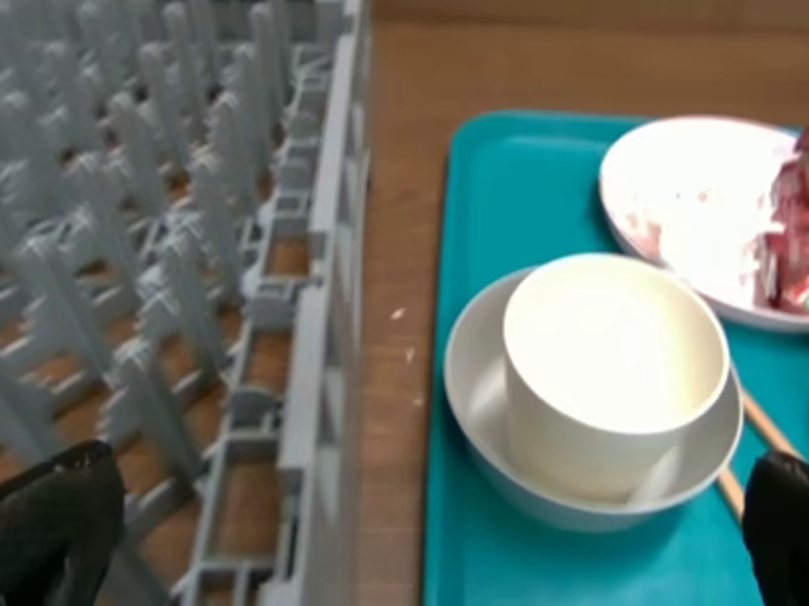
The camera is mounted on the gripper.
Between the cup and the white dish @ (689, 157), the closer to the fingers is the cup.
Measured from the fingertips, the chopstick @ (765, 429) is 0.257 m away.
The lateral correction needed for the teal tray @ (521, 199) is to the right.
The remaining forward travel before the fingers are even with the teal tray is 0.320 m.
